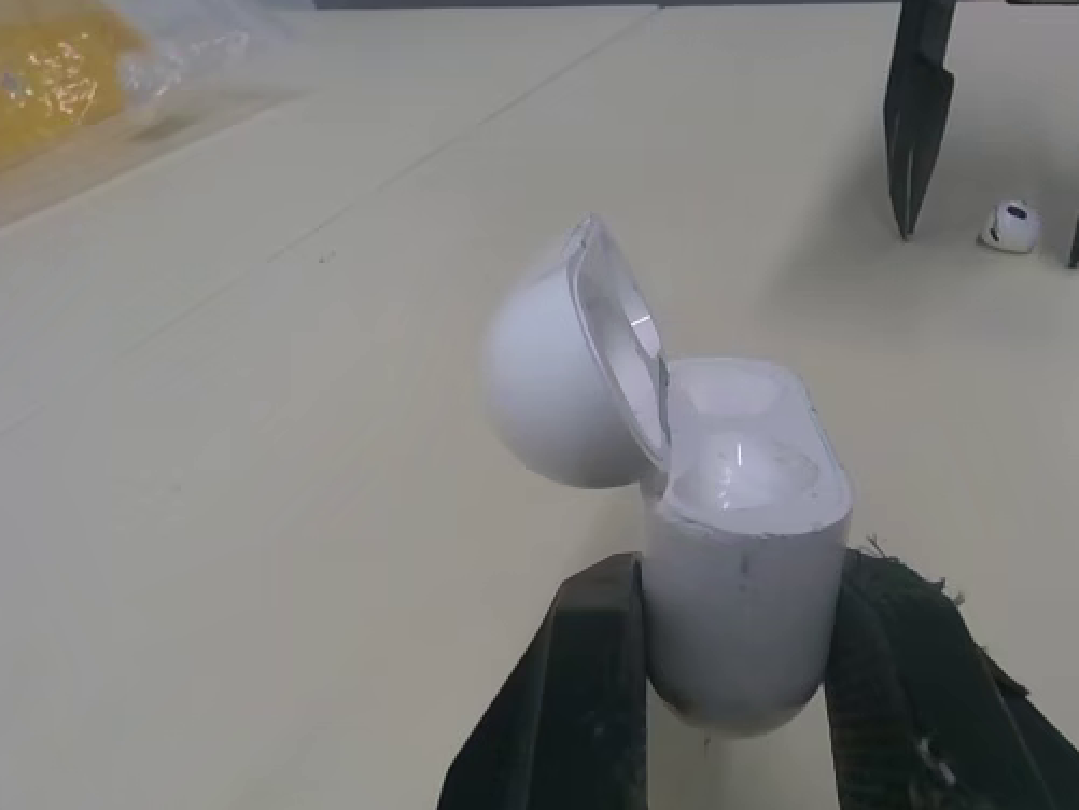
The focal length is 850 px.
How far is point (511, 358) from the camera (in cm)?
7.8
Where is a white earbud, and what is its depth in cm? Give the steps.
Location: (1015, 225)
Endpoints: (988, 216), (1036, 240)
Apparent size = sqrt((1036 - 988)**2 + (240 - 216)**2) = 54 px
Actual size ~ 1.7 cm
Distance from the camera = focal length * actual size / apparent size = 850 * 1.7 / 54 = 26.8 cm
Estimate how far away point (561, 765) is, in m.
0.065
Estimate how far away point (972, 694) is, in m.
0.067
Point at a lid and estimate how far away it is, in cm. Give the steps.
Location: (573, 369)
Endpoints: (538, 268), (610, 485)
Apparent size = sqrt((610 - 538)**2 + (485 - 268)**2) = 229 px
Actual size ~ 2.2 cm
Distance from the camera = focal length * actual size / apparent size = 850 * 2.2 / 229 = 8.2 cm
